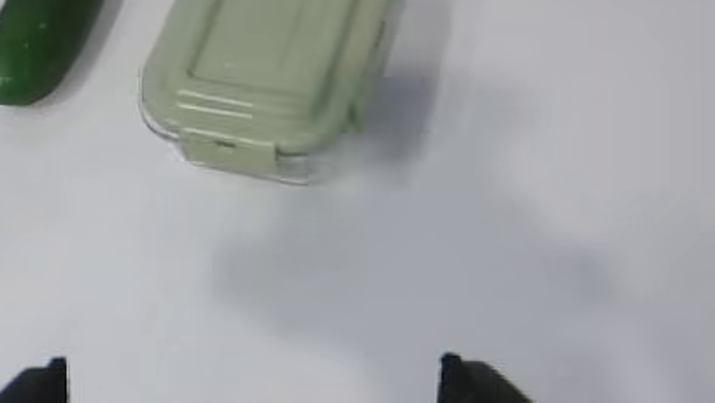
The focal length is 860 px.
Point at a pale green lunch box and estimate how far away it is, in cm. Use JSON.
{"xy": [265, 62], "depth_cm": 39.4}
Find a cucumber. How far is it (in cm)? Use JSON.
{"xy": [48, 14], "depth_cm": 46.5}
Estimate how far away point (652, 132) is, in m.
0.417
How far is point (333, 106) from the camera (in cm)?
38.1
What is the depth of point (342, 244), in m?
0.412
